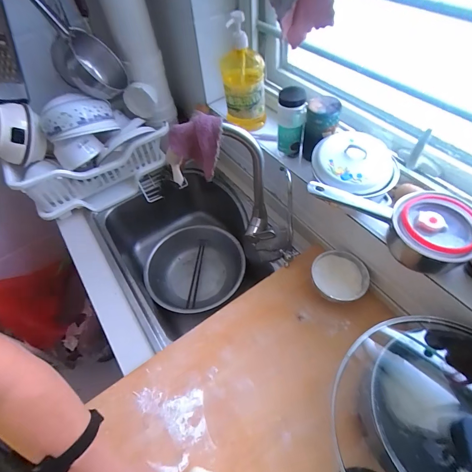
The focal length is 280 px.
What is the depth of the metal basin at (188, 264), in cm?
91.2
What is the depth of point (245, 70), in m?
0.642
